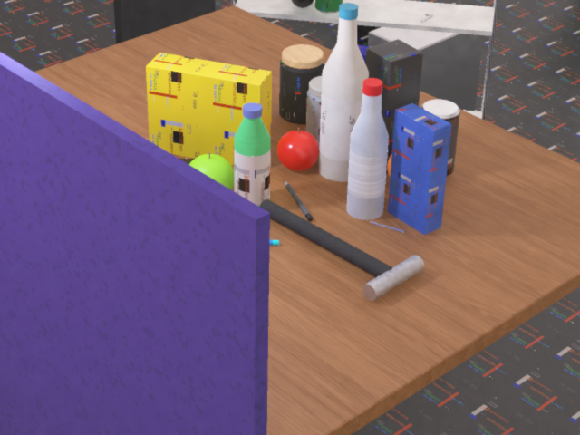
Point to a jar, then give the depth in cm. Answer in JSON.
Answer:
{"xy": [297, 80], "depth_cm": 221.9}

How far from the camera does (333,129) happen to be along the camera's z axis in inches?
80.83

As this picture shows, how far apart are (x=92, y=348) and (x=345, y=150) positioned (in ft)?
1.98

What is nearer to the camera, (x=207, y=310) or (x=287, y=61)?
(x=207, y=310)

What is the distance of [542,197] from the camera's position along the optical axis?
6.803ft

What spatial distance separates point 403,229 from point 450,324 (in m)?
0.25

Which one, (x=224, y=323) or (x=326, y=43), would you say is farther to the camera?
(x=326, y=43)

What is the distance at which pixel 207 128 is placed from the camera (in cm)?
211.7

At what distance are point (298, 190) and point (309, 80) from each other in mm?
249

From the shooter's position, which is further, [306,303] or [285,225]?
[285,225]

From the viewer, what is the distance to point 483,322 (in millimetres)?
1778

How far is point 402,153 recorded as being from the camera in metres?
1.94

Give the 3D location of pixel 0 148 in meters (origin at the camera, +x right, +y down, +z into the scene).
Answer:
(-0.389, -0.093, 1.670)

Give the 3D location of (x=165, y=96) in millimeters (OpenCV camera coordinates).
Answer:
(-212, -206, 2112)

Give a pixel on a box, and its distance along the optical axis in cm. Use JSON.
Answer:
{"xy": [419, 168], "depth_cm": 192.3}

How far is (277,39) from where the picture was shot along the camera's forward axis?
258.8 cm

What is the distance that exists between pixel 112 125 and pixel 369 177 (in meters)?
0.61

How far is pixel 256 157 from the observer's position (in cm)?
195.4

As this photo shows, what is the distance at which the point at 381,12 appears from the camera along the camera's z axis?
10.946ft
